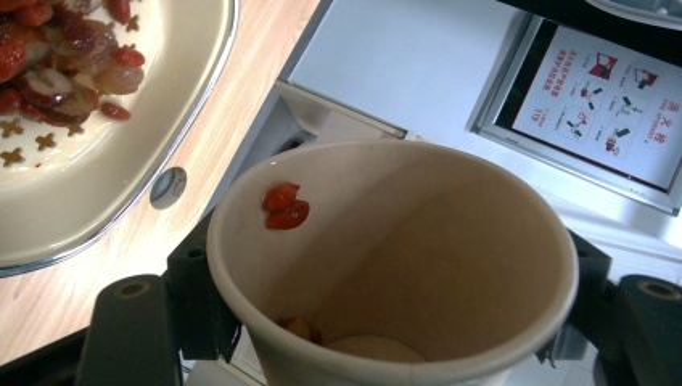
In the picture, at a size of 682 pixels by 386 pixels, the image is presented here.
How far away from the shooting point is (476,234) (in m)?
0.097

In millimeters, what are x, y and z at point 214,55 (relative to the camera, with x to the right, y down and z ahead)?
(-55, -60, 152)

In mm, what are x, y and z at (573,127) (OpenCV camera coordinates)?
(914, -255, 1360)

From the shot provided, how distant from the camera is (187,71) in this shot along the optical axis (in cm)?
15.1

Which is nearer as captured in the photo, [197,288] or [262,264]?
[197,288]

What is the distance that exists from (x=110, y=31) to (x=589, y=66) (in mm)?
1713

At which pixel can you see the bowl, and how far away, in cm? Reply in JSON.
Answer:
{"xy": [160, 151], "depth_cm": 14.8}

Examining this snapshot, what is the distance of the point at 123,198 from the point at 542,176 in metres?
1.512

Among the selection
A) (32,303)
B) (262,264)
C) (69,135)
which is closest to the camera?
(262,264)

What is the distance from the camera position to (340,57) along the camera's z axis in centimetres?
155.7

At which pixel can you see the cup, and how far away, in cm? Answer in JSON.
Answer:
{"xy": [402, 266], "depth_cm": 13.0}

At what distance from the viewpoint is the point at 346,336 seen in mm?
150

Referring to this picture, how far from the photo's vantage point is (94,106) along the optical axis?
123 mm

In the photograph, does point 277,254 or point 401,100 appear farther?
point 401,100

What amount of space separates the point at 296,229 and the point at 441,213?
4.6 cm

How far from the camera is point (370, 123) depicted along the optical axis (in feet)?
4.909

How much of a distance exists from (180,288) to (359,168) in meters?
0.061

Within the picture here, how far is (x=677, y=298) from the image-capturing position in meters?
0.061

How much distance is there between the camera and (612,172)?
4.322ft
